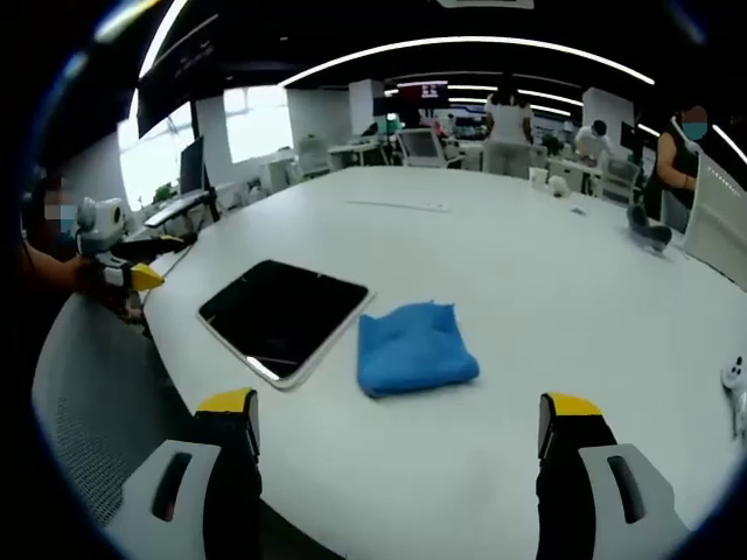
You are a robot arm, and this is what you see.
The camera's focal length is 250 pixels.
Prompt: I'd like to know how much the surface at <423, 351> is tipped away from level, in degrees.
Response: 5

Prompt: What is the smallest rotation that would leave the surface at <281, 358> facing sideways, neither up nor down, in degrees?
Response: 89

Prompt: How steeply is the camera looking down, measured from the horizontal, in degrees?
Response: 34

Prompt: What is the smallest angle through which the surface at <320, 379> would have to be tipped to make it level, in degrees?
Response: 0

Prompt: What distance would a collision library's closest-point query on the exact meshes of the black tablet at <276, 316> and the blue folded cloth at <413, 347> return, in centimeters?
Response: 2.5

